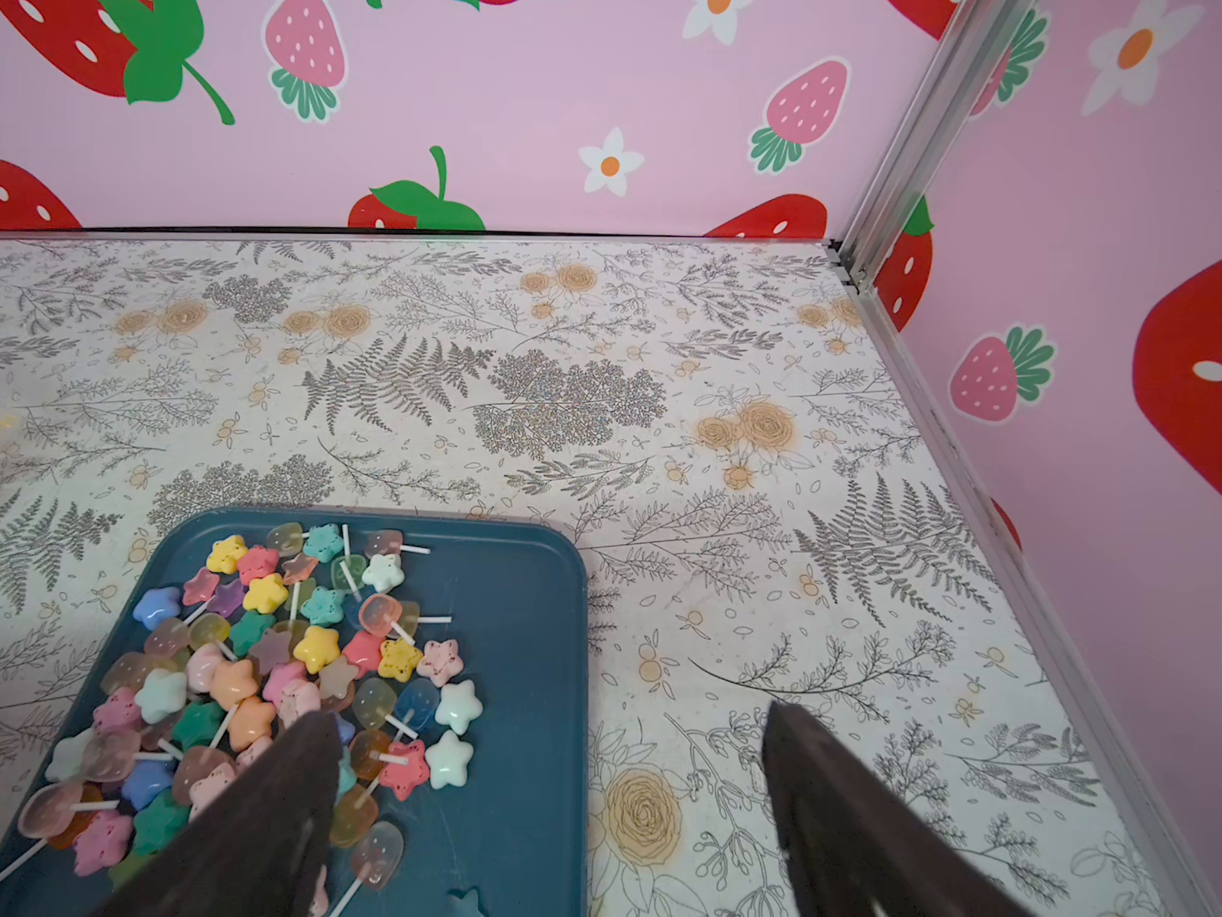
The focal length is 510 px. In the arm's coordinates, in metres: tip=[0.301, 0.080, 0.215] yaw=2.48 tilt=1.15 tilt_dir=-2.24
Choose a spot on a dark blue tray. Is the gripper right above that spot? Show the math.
Dark blue tray: pixel (495, 835)
Spot straight below the gripper: (547, 839)
Offset right in the image ≈ -0.025 m
Offset up in the image ≈ 0.002 m
Image right, in the arm's axes = (cos(yaw), sin(yaw)) = (cos(2.48), sin(2.48)) = (-0.789, 0.614)
Image up, in the arm's axes = (-sin(yaw), cos(yaw)) = (-0.614, -0.789)
Move = offset right × image right + offset up × image up = -0.025 × (-0.789, 0.614) + 0.002 × (-0.614, -0.789) = (0.018, -0.017) m
New position = tip + move = (0.301, 0.080) + (0.018, -0.017) = (0.319, 0.063) m
Length of the move = √(0.018² + (-0.017)²) = 0.025 m
Lined up (within 0.02 m)? 0.025 ≥ 0.02, so no
